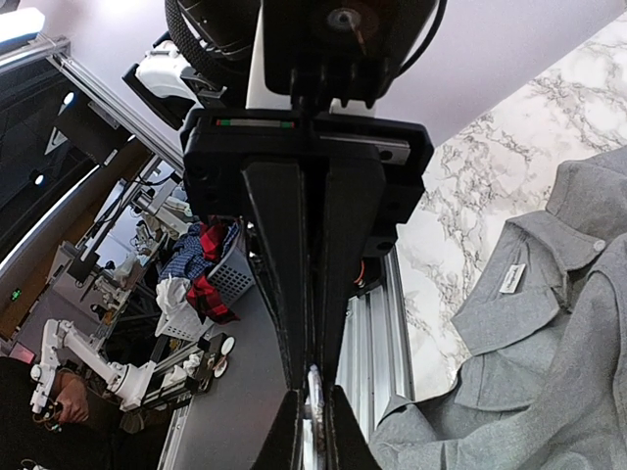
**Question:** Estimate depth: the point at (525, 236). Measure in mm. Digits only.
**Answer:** 307

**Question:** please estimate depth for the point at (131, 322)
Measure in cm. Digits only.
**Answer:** 288.1

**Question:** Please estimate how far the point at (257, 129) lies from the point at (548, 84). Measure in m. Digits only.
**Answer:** 0.548

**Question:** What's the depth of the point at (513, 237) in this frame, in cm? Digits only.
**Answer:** 31.8

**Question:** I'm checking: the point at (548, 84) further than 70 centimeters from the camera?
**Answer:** No.

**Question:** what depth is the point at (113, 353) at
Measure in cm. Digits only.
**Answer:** 265.4

